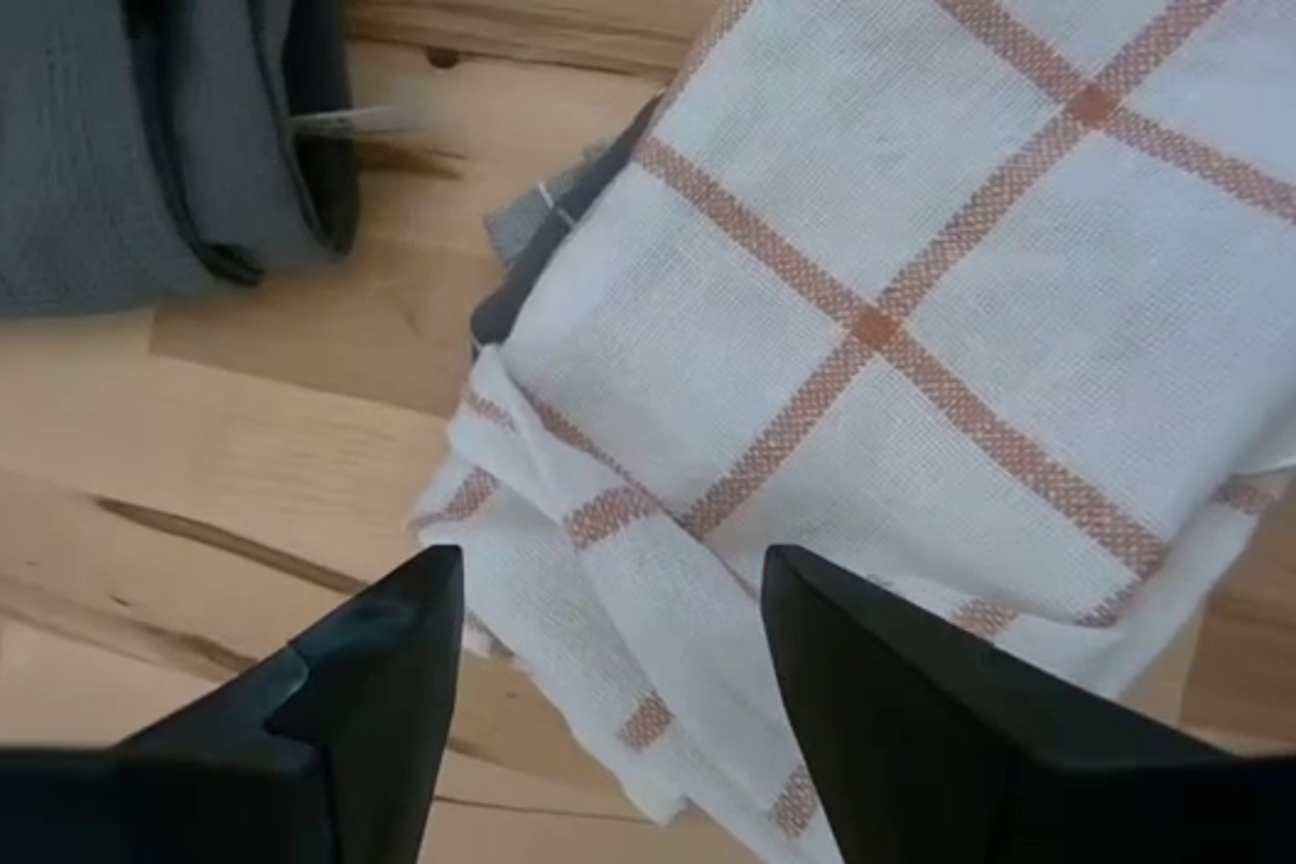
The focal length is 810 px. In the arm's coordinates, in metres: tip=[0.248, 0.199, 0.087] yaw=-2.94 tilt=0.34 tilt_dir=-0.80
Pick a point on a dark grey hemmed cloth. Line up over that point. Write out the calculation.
Dark grey hemmed cloth: at (38, 160)
Going straight down, the gripper lands at: (645, 534)
Offset right in the image ≈ -0.151 m
Offset up in the image ≈ 0.080 m
Image right, in the arm's axes = (cos(yaw), sin(yaw)) = (cos(-2.94), sin(-2.94)) = (-0.980, -0.200)
Image up, in the arm's axes = (-sin(yaw), cos(yaw)) = (0.200, -0.980)
Move = offset right · image right + offset up · image up = -0.151 · (-0.980, -0.200) + 0.080 · (0.200, -0.980) = (0.164, -0.048) m
New position = tip + move = (0.248, 0.199) + (0.164, -0.048) = (0.412, 0.151) m
Distance to move = √(0.164² + (-0.048)²) = 0.171 m
Lined up to begin with (within 0.02 m)? 0.171 ≥ 0.02, so no
